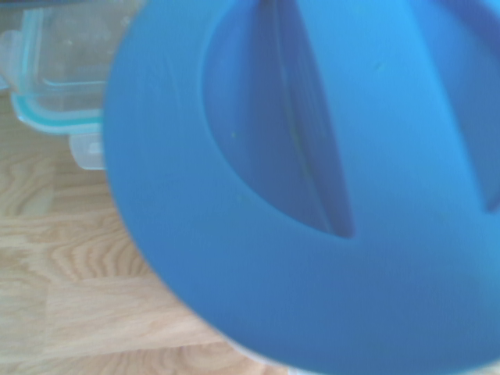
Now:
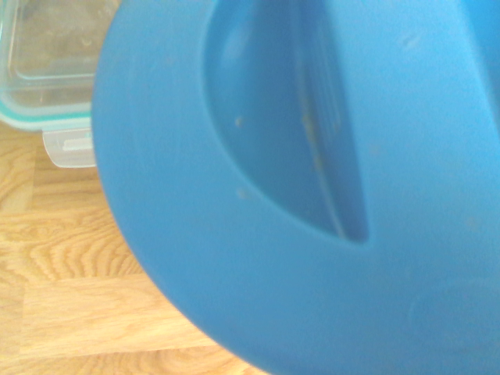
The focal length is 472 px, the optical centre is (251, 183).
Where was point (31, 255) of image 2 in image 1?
[53, 256]
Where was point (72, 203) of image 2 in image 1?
[92, 205]
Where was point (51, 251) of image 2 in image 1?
[73, 252]
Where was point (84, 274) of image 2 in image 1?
[106, 274]
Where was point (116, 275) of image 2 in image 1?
[138, 274]
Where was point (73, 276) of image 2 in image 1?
[95, 276]
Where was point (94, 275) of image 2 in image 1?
[116, 274]
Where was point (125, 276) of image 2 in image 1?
[146, 275]
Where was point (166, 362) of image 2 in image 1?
[189, 358]
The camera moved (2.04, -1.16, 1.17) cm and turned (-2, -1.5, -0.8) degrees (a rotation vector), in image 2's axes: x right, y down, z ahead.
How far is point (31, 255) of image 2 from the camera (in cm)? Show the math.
Match in image 1: (53, 256)
Lens distortion: small
Without the rotation = (53, 256) rotated by (2, 1.5, 0.8) degrees = (67, 236)
Disparity in x = 67 - 31 = 36 px
Pixels from centre = 67 - 251 = -184 px
Depth = (focal length × move right - pixels from centre × move ahead) / disparity = (472 × 2.04 - (-184) × 1.17) / 36 = (962.88 - (-215.28)) / 36 = 1178.16 / 36 = 32.7 cm
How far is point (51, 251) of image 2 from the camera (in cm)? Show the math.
Match in image 1: (73, 252)
Lens distortion: small
Without the rotation = (73, 252) rotated by (2, 1.5, 0.8) degrees = (87, 232)
Disparity in x = 87 - 51 = 36 px
Pixels from centre = 87 - 251 = -164 px
Depth = (focal length × move right - pixels from centre × move ahead) / disparity = (472 × 2.04 - (-164) × 1.17) / 36 = (962.88 - (-191.88)) / 36 = 1154.76 / 36 = 32.1 cm
